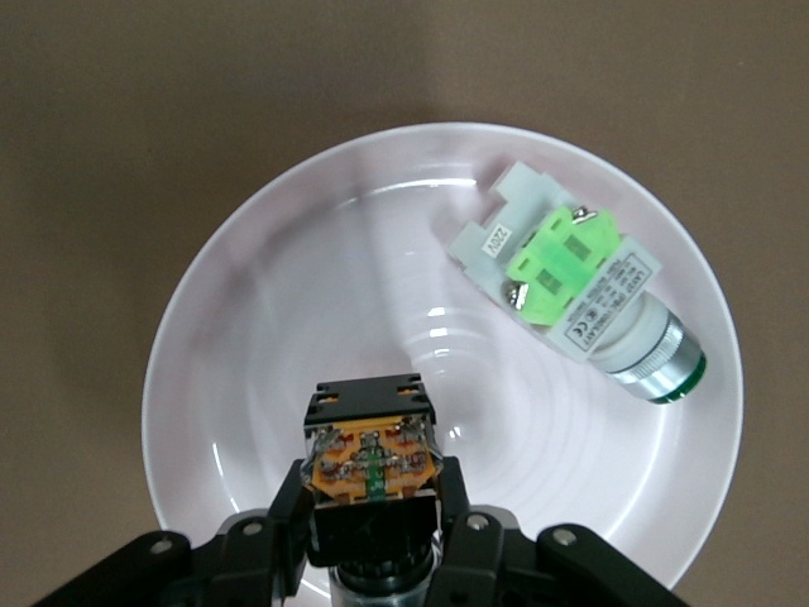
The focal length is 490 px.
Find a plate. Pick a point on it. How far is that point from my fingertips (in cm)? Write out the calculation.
Where the fingertips would meet: at (375, 483), depth ≈ 16.4 cm
Plate: at (326, 281), depth ≈ 15.2 cm
Ahead = object depth - fingertip depth = 15.2 - 16.4 = -1.2 cm
Right of the fingertips ≈ -1.4 cm
Down from the fingertips ≈ -6.7 cm
Distance = √(ahead² + right² + down²) = √((-1.2)² + (-1.4)² + (-6.7)²) = 6.9 cm
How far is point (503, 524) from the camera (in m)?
0.13
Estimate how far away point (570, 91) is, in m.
0.15
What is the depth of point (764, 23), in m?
0.15
